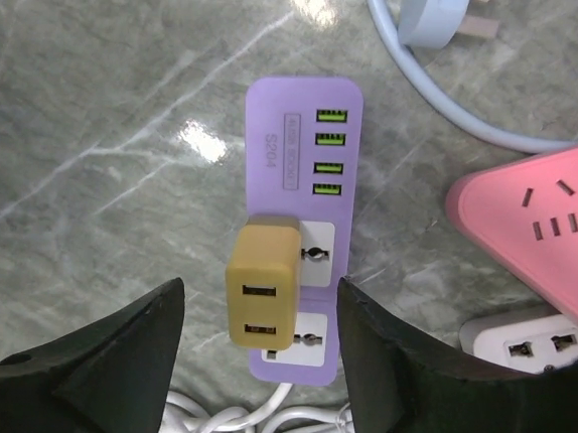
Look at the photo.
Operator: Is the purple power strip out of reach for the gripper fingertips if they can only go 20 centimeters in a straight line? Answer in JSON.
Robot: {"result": false}
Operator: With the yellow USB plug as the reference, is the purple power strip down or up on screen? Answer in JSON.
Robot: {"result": "up"}
